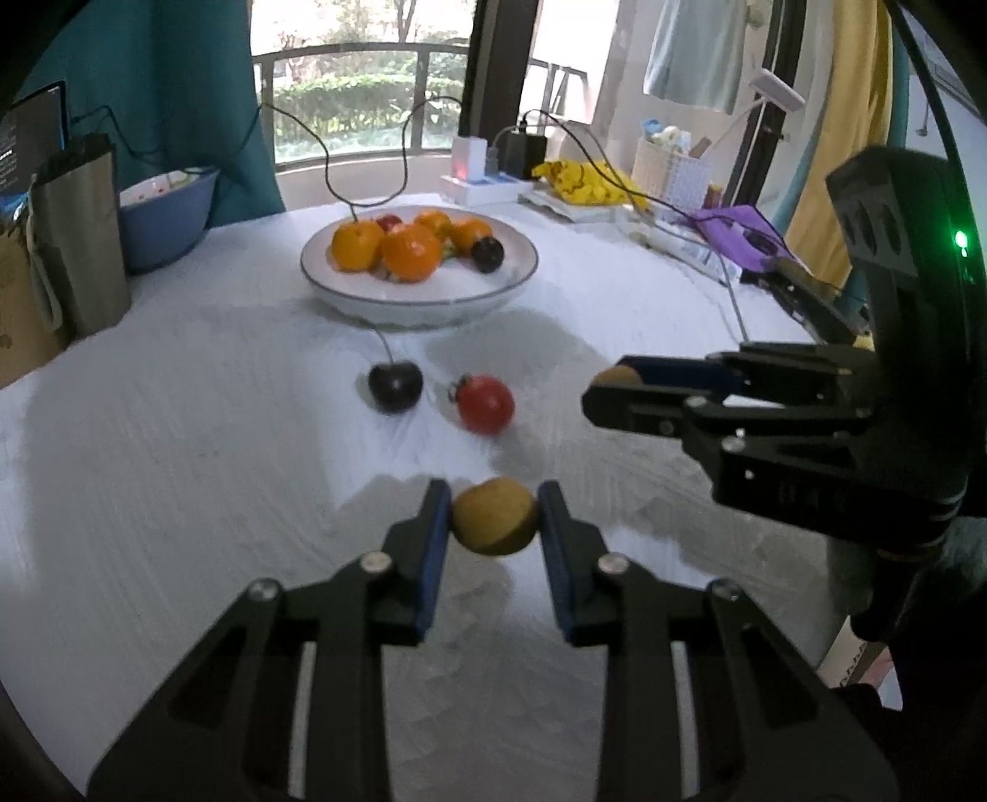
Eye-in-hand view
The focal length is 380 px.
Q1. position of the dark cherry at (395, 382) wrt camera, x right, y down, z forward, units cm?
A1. (-4.5, -0.7, 17.4)

